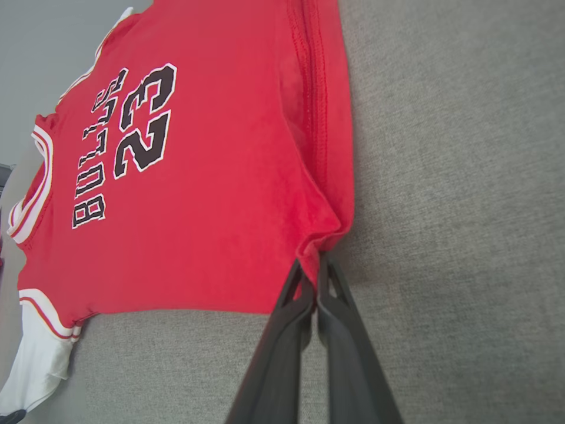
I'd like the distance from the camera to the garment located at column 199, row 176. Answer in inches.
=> 6.8
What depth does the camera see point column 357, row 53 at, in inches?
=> 5.7
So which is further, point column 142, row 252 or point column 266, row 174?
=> point column 142, row 252
